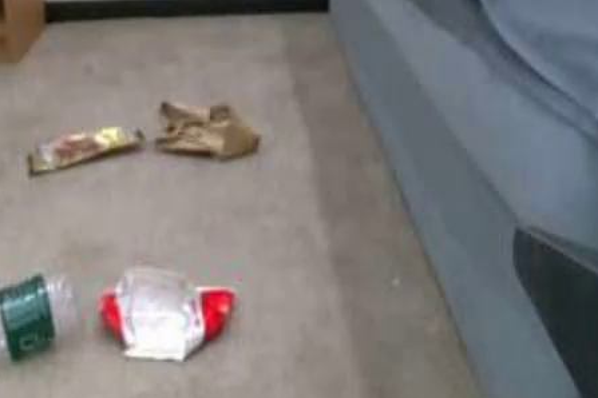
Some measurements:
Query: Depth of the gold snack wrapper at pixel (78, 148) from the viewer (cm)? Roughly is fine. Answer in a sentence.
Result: The gold snack wrapper at pixel (78, 148) appears at a camera distance of 114 cm.
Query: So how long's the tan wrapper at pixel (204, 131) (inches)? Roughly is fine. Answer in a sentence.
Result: The overall length of the tan wrapper at pixel (204, 131) works out to 7 in.
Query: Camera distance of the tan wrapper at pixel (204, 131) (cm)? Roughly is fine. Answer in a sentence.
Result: The camera is separated from the tan wrapper at pixel (204, 131) by 113 cm.
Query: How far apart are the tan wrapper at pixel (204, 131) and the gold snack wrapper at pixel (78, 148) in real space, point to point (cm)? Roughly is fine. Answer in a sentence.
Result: The 3D distance between the tan wrapper at pixel (204, 131) and the gold snack wrapper at pixel (78, 148) comes to 22 cm.
